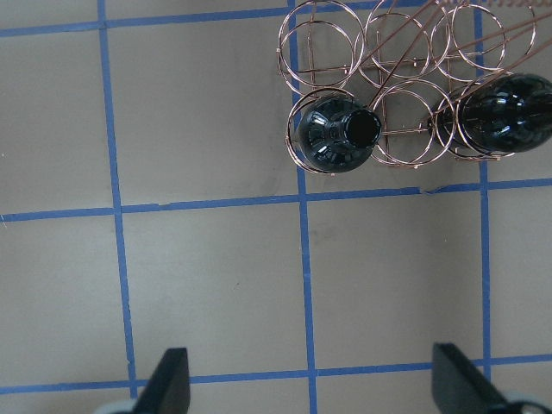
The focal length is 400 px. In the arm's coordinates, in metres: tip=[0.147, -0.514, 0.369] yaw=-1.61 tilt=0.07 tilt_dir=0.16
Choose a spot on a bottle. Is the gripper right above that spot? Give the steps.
Bottle: at (338, 131)
Spot straight below the gripper: (292, 245)
Offset right in the picture ≈ 0.032 m
Offset up in the picture ≈ 0.110 m
Picture right, in the arm's axes = (cos(yaw), sin(yaw)) = (cos(-1.61), sin(-1.61)) = (-0.039, -0.999)
Picture up, in the arm's axes = (-sin(yaw), cos(yaw)) = (0.999, -0.039)
Move = offset right · picture right + offset up · picture up = 0.032 · (-0.039, -0.999) + 0.110 · (0.999, -0.039) = (0.109, -0.036) m
Goal = tip + move = (0.147, -0.514) + (0.109, -0.036) = (0.256, -0.550) m
Distance to move = √(0.109² + (-0.036)²) = 0.115 m
Lined up (within 0.02 m)? 0.115 ≥ 0.02, so no
